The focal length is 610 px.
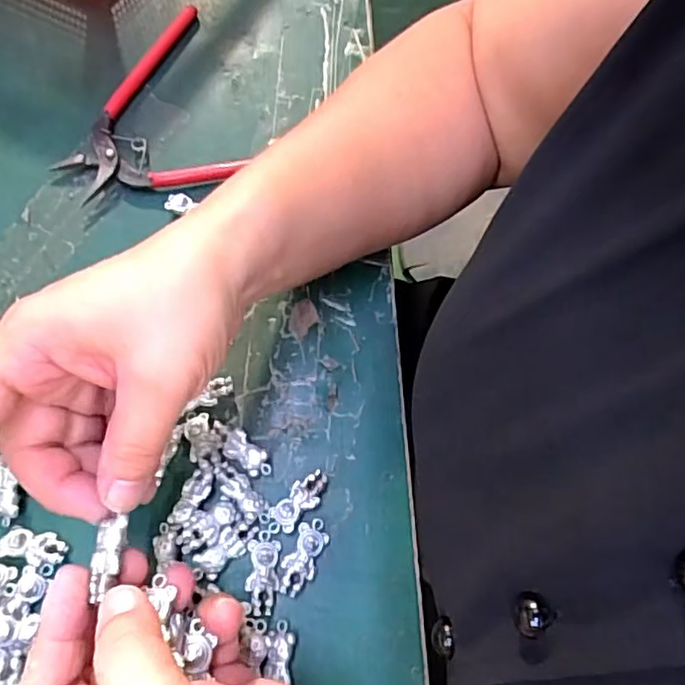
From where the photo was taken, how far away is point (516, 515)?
0.557 feet

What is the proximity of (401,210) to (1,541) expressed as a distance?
0.767 feet

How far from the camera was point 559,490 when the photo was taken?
161 millimetres

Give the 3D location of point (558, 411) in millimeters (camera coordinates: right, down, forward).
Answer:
(60, 19, 170)

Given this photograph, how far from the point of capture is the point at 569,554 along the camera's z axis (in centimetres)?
15.3

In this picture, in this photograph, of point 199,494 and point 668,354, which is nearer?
point 668,354

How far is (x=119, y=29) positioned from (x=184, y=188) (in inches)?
5.22

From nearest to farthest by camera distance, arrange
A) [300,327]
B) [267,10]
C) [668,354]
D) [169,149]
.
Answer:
1. [668,354]
2. [300,327]
3. [169,149]
4. [267,10]

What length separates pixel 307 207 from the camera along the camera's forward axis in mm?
252

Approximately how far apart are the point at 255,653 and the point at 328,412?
0.358 feet

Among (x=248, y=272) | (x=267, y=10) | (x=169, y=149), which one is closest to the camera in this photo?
(x=248, y=272)

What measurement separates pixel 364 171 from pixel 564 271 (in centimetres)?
11.9

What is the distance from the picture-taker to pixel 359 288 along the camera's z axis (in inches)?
12.85

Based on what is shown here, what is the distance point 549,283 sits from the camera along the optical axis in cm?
18.5

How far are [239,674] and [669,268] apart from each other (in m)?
0.198

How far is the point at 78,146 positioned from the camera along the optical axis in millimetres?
349

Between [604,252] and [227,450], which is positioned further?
[227,450]

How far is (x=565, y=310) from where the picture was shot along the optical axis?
17.8cm

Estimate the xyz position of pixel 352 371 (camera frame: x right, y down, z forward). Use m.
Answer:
(0.005, 0.014, 0.306)

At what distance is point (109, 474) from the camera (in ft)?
0.706

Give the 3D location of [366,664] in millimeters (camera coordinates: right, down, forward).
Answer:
(10, 136, 256)

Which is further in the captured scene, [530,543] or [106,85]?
[106,85]
